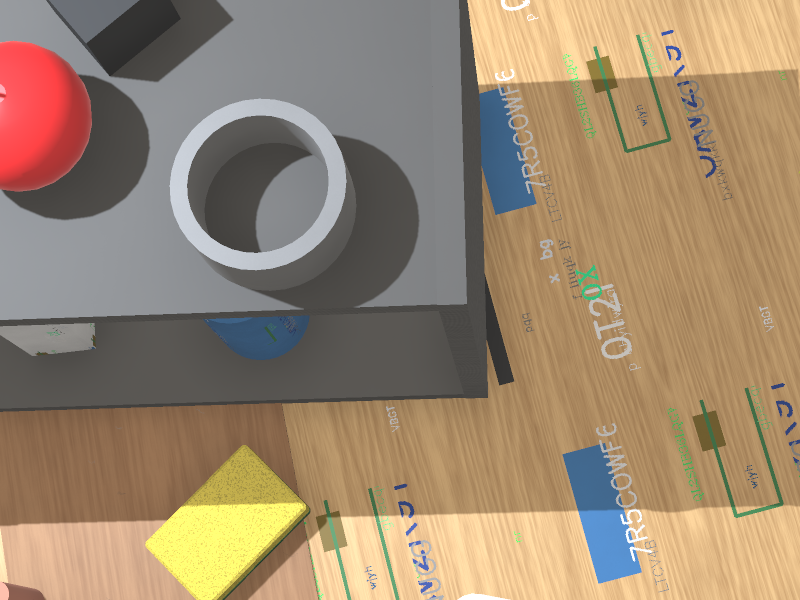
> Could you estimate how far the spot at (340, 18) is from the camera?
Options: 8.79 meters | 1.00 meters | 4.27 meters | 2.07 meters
1.00 meters
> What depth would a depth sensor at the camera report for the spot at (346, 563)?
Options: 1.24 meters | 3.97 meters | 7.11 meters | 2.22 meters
1.24 meters
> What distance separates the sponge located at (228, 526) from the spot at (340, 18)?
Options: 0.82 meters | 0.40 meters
0.40 meters
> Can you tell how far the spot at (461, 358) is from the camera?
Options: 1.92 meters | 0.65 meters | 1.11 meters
1.11 meters
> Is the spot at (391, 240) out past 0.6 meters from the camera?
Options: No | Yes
Yes
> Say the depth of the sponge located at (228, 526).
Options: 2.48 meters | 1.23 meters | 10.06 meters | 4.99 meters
1.23 meters
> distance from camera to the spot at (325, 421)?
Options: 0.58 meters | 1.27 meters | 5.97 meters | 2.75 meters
1.27 meters
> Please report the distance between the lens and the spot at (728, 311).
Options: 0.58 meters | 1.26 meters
1.26 meters
